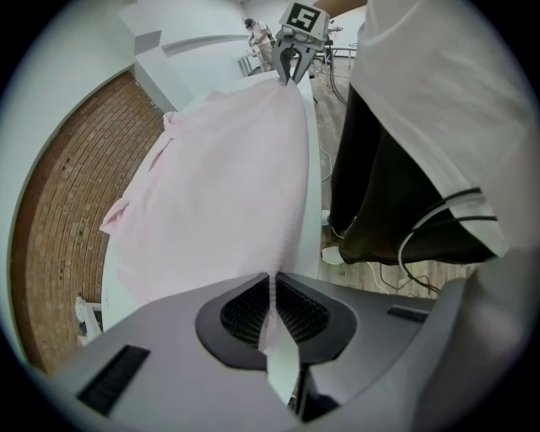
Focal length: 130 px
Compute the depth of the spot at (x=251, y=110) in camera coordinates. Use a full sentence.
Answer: In this image, the depth of the spot at (x=251, y=110) is roughly 7.8 inches.
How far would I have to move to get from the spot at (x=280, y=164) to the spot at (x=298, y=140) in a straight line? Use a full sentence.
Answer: As the crow flies, the spot at (x=280, y=164) to the spot at (x=298, y=140) is 1.7 inches.
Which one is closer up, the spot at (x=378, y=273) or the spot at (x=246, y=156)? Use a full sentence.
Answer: Between the spot at (x=378, y=273) and the spot at (x=246, y=156), the one that comes first in depth is the spot at (x=246, y=156).
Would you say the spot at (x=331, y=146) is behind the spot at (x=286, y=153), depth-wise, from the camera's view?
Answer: Yes.
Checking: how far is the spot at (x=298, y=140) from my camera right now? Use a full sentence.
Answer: The z-distance from the camera to the spot at (x=298, y=140) is 5.7 inches.
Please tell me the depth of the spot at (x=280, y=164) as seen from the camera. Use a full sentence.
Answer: The distance between the lens and the spot at (x=280, y=164) is 5.5 inches.
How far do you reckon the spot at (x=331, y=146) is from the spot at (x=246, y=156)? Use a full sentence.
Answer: A straight line from the spot at (x=331, y=146) to the spot at (x=246, y=156) would be 50.5 inches long.
